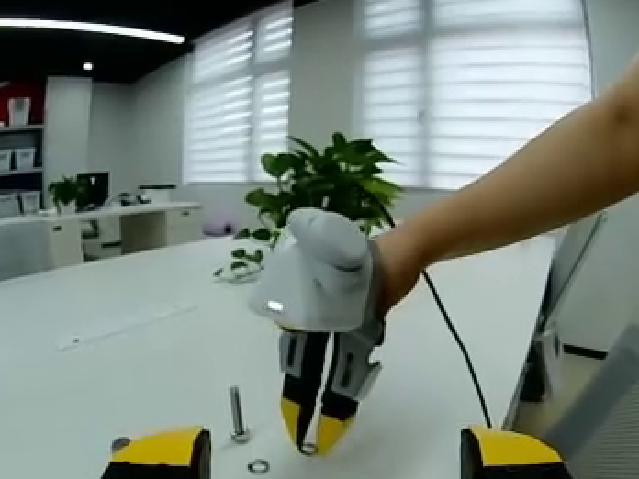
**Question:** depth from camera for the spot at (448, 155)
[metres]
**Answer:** 2.22

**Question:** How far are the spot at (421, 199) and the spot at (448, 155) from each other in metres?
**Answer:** 0.33

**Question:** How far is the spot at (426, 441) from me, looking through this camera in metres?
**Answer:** 0.34

